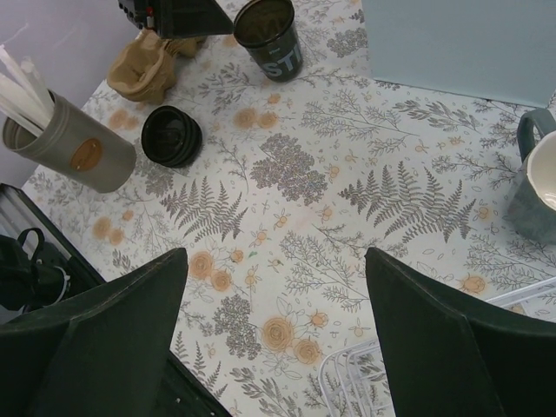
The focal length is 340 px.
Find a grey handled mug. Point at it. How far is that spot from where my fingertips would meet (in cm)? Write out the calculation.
Where the fingertips would meet: at (275, 256), depth ≈ 14.9 cm
Grey handled mug: at (532, 208), depth ≈ 28.5 cm
Ahead = object depth - fingertip depth = 28.5 - 14.9 = 13.6 cm
Right of the fingertips ≈ 21.5 cm
Down from the fingertips ≈ -2.2 cm
Distance = sqrt(ahead^2 + right^2 + down^2) = sqrt(13.6^2 + 21.5^2 + (-2.2)^2) = 25.5 cm
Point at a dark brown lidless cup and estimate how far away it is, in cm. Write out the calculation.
Position in the image: (265, 30)
Opposite edges: (241, 45), (296, 36)
Apparent size = sqrt((296 - 241)^2 + (45 - 36)^2) = 56 px
Physical size ≈ 7.7 cm
Depth = focal length * physical size / apparent size = 340 * 7.7 / 56 = 46.8 cm
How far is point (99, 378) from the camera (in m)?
0.078
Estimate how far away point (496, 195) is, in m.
0.380
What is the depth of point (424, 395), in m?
0.089
